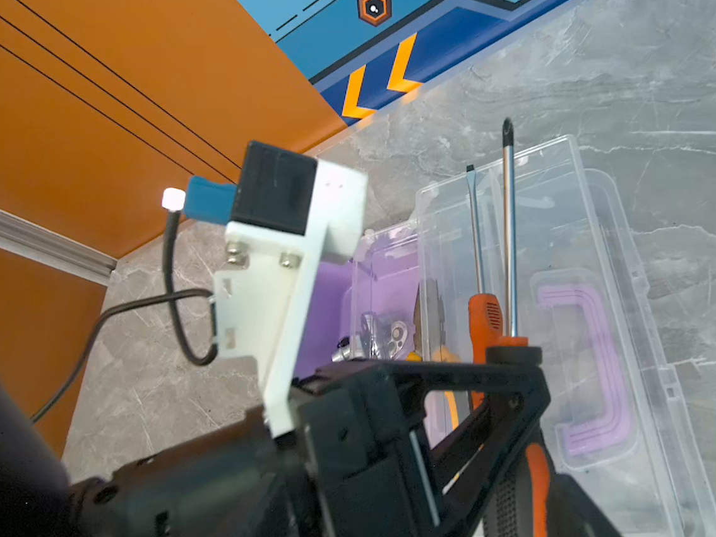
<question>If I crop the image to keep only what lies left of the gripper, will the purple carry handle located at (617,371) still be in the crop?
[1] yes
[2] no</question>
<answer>[2] no</answer>
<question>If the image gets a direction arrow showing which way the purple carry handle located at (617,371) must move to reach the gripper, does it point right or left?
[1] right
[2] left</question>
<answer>[2] left</answer>
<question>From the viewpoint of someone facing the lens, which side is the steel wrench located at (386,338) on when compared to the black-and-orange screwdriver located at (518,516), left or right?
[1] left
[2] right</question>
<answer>[2] right</answer>
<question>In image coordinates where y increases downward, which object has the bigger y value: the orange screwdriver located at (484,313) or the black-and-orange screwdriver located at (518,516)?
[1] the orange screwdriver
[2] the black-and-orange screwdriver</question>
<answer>[2] the black-and-orange screwdriver</answer>
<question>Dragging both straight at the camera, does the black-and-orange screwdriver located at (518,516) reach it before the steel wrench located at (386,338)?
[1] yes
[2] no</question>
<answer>[1] yes</answer>
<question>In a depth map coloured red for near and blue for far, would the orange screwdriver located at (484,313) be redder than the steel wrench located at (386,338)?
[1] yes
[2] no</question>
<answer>[1] yes</answer>
